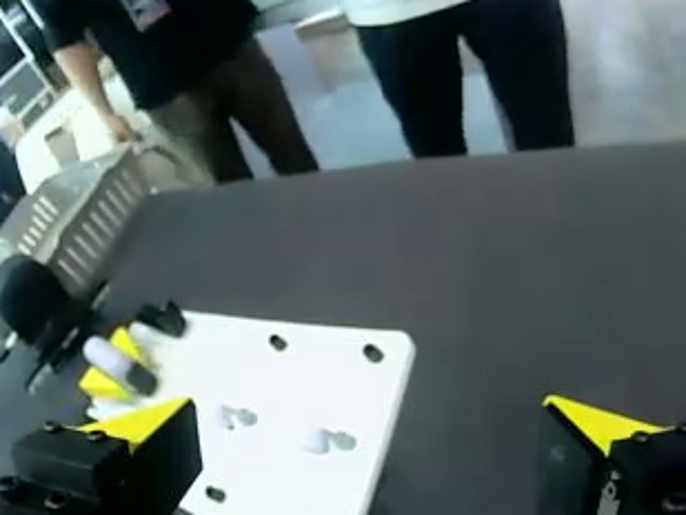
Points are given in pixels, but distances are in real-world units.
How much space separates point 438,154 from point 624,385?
2.538 feet

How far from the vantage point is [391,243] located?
0.37 m

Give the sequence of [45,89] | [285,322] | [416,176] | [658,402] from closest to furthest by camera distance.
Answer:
[658,402], [285,322], [416,176], [45,89]

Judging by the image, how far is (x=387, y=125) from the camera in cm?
181.8

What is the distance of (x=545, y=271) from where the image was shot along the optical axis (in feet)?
0.95

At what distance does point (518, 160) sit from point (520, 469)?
0.25 m

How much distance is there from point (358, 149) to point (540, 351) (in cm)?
160.5

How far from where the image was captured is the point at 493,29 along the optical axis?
0.69 m

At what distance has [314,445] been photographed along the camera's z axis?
0.896ft

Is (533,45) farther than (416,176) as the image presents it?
Yes

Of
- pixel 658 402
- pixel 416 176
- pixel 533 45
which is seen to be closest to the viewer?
pixel 658 402

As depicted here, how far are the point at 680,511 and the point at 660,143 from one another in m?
0.34

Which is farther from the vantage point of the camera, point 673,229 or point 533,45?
point 533,45

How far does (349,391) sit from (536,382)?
0.380ft

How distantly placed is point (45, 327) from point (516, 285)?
1.344 feet

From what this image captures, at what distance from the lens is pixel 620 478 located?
0.07 metres

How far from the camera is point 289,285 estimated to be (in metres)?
0.39

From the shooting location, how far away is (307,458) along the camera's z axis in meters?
0.27

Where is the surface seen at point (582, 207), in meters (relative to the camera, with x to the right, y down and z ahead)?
(0.171, -0.035, 0.305)

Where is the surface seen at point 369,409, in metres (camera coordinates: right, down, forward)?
(0.015, 0.093, 0.278)

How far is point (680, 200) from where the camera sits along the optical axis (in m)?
0.27

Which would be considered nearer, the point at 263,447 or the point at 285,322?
the point at 263,447

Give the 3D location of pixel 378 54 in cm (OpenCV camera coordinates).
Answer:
(5.8, -36.4, 78.8)
